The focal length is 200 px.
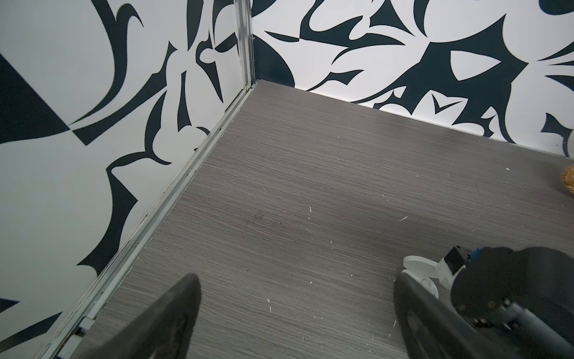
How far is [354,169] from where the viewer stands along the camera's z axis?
46.4 cm

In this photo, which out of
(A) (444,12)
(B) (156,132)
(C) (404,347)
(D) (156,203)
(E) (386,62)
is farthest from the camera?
(E) (386,62)

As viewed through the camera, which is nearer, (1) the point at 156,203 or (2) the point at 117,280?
(2) the point at 117,280

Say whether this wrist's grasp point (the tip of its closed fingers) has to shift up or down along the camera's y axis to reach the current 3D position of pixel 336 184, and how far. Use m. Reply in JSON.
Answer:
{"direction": "up", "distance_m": 0.025}

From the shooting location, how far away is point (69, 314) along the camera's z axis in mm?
302

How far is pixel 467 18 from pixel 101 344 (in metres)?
0.852

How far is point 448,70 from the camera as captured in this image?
0.533 meters

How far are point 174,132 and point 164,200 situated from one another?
137 millimetres

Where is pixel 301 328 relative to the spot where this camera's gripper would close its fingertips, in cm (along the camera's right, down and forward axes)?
(1.0, 15.7, 18.9)

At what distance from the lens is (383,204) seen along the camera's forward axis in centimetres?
41.6

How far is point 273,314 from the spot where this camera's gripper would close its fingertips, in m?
0.243

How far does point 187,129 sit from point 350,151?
39.3 cm

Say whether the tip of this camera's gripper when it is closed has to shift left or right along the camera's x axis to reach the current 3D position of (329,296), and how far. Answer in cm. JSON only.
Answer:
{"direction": "right", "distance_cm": 5.5}

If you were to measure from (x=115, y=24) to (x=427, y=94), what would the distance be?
2.322ft

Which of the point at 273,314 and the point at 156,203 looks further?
the point at 156,203

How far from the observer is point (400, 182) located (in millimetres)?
455

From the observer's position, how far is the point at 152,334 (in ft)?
0.215

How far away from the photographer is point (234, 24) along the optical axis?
54.2 centimetres

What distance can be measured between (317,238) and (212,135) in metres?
0.382

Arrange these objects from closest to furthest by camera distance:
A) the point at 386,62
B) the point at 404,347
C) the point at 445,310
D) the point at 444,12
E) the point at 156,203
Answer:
the point at 445,310, the point at 404,347, the point at 156,203, the point at 444,12, the point at 386,62

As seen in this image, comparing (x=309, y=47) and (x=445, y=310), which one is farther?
(x=309, y=47)

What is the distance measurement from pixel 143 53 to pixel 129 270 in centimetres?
31.6

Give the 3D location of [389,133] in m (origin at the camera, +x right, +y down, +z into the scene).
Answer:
(0.262, -0.097, 0.554)

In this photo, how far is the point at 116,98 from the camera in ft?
0.970

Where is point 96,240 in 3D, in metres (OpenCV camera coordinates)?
(-0.317, 0.103, 0.319)

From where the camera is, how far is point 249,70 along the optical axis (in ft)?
2.126

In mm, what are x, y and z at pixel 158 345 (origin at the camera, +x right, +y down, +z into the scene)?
(-48, 58, 71)
